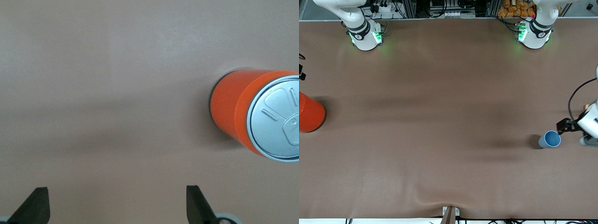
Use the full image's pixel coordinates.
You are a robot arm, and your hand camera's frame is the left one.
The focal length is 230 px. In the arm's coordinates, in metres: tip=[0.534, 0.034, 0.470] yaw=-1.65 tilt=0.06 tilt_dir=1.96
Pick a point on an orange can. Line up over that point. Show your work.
Orange can: at (267, 116)
Where the gripper would land: (137, 101)
Error right in the image: about 0.244 m
Error up in the image: about -0.004 m
Image right, in the arm's axes = (cos(yaw), sin(yaw)) = (cos(-1.65), sin(-1.65)) = (-0.079, -0.997)
Image up, in the arm's axes = (-sin(yaw), cos(yaw)) = (0.997, -0.079)
Move = error right * image right + error up * image up = 0.244 * (-0.079, -0.997) + (-0.004) * (0.997, -0.079) = (-0.023, -0.243) m
Goal = tip + move = (0.534, 0.034) + (-0.023, -0.243) = (0.511, -0.209) m
Distance to move = sqrt((-0.023)^2 + (-0.243)^2) = 0.244 m
Lined up to begin with (within 0.02 m)? 0.244 >= 0.02, so no
